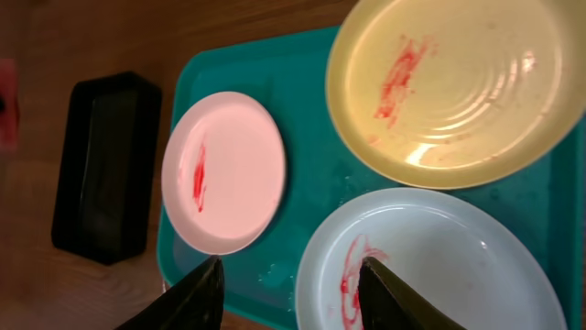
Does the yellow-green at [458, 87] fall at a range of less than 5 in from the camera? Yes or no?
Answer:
no
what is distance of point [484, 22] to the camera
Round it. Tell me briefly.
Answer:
Depth: 9 in.
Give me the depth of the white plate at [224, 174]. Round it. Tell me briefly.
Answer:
14 in.
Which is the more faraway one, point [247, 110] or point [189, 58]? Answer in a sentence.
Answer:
The more distant is point [189, 58].
